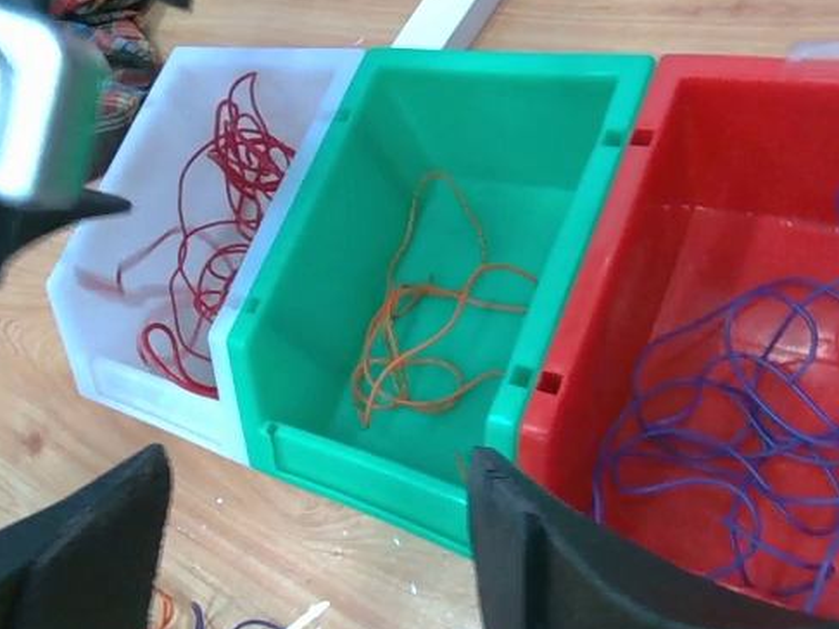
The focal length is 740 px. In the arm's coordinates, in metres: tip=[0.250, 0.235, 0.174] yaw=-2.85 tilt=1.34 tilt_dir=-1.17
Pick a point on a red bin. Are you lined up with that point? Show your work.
Red bin: at (834, 114)
Spot straight below the gripper: (517, 589)
Gap right in the image ~ 0.130 m
Gap up in the image ~ 0.126 m
Image right, in the arm's axes = (cos(yaw), sin(yaw)) = (cos(-2.85), sin(-2.85)) = (-0.958, -0.287)
Image up, in the arm's axes = (-sin(yaw), cos(yaw)) = (0.287, -0.958)
Move = gap right * image right + gap up * image up = 0.130 * (-0.958, -0.287) + 0.126 * (0.287, -0.958) = (-0.088, -0.158) m
Target = tip + move = (0.250, 0.235) + (-0.088, -0.158) = (0.162, 0.077) m
Length of the move = sqrt((-0.088)**2 + (-0.158)**2) = 0.181 m
Lined up (within 0.02 m)? 0.181 >= 0.02, so no
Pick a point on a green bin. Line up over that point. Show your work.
Green bin: at (523, 149)
Spot straight below the gripper: (517, 589)
Gap right in the image ~ 0.028 m
Gap up in the image ~ 0.176 m
Image right, in the arm's axes = (cos(yaw), sin(yaw)) = (cos(-2.85), sin(-2.85)) = (-0.958, -0.287)
Image up, in the arm's axes = (-sin(yaw), cos(yaw)) = (0.287, -0.958)
Move = gap right * image right + gap up * image up = 0.028 * (-0.958, -0.287) + 0.176 * (0.287, -0.958) = (0.024, -0.177) m
Target = tip + move = (0.250, 0.235) + (0.024, -0.177) = (0.274, 0.058) m
Length of the move = sqrt(0.024**2 + (-0.177)**2) = 0.179 m
Lined up to begin with (within 0.02 m)? 0.179 >= 0.02, so no
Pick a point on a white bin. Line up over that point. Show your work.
White bin: at (144, 400)
Spot straight below the gripper: (517, 589)
Gap right in the image ~ -0.162 m
Gap up in the image ~ 0.094 m
Image right, in the arm's axes = (cos(yaw), sin(yaw)) = (cos(-2.85), sin(-2.85)) = (-0.958, -0.287)
Image up, in the arm's axes = (-sin(yaw), cos(yaw)) = (0.287, -0.958)
Move = gap right * image right + gap up * image up = -0.162 * (-0.958, -0.287) + 0.094 * (0.287, -0.958) = (0.182, -0.044) m
Target = tip + move = (0.250, 0.235) + (0.182, -0.044) = (0.432, 0.191) m
Length of the move = sqrt(0.182**2 + (-0.044)**2) = 0.187 m
Lined up to begin with (within 0.02 m)? 0.187 >= 0.02, so no
